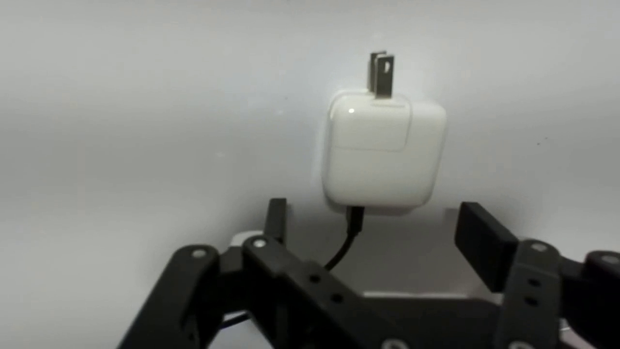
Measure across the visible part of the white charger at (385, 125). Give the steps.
Physical span ≈ 6.1 cm
Endpoints: (377, 209), (393, 57)
Span in pixels = √((393 - 377)² + (209 - 57)²) = 153 px
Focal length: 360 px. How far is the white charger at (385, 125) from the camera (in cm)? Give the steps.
Distance = focal length · physical span / span in pixels = 360 · 6.1 / 153 = 14.4 cm
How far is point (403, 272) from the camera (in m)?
0.201
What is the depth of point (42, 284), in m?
0.198
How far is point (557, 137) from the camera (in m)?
0.169
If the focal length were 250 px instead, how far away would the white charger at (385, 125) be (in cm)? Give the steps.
Distance = focal length · physical span / span in pixels = 250 · 6.1 / 153 = 10.0 cm
